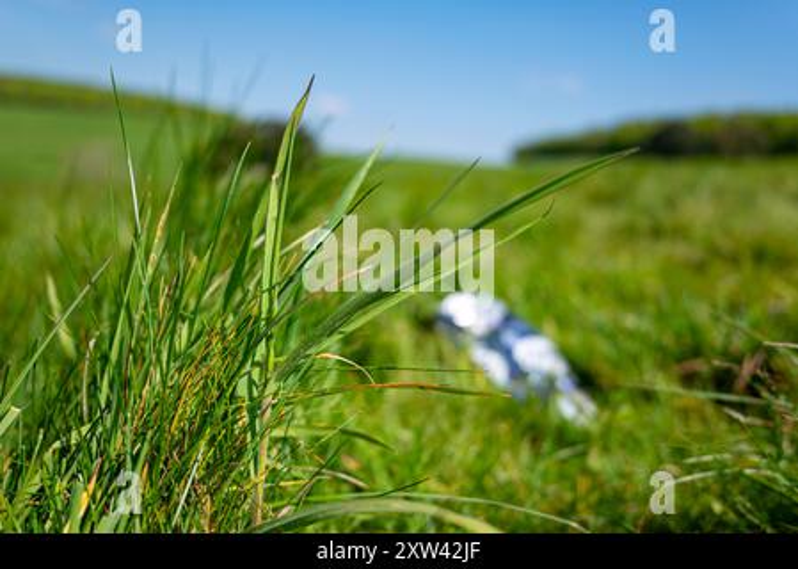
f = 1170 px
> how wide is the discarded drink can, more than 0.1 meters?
No.
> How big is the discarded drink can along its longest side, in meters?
Roughly 0.155 meters.
